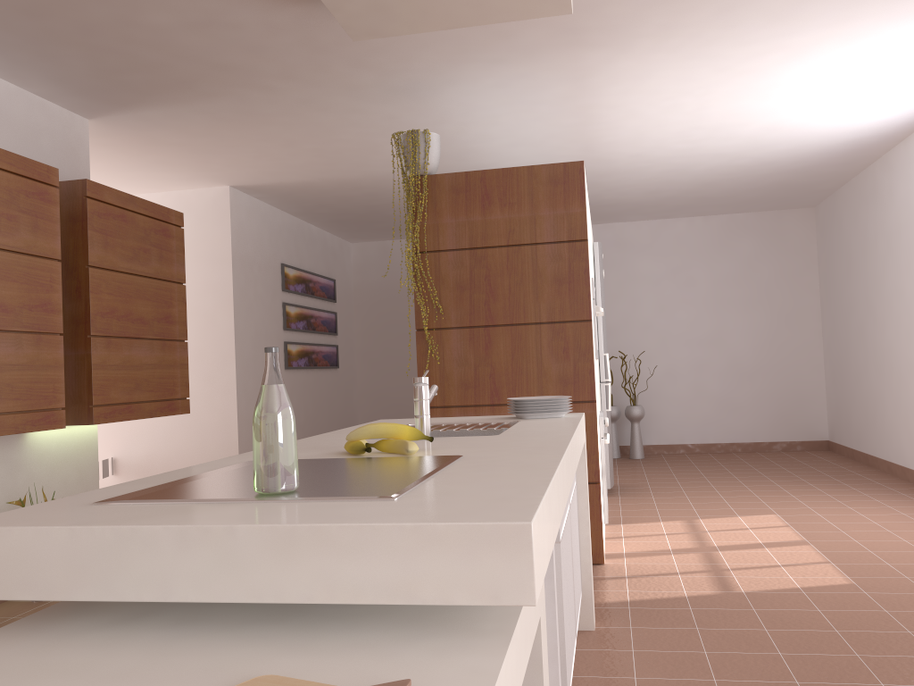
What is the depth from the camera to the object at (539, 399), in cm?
291.5
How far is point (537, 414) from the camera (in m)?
2.903
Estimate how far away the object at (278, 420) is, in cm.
126.2
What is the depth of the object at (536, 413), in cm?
291.4
